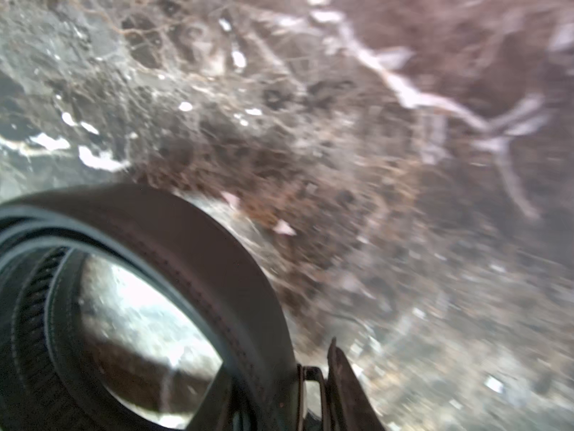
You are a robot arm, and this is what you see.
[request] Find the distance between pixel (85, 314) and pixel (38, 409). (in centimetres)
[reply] 3.6 cm
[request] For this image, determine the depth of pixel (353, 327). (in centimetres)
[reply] 13.0 cm
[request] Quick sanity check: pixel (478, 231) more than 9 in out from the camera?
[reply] No
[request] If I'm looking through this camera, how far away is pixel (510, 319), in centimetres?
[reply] 13.7 cm
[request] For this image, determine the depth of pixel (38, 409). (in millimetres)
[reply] 97 mm
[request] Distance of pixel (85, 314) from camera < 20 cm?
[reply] Yes
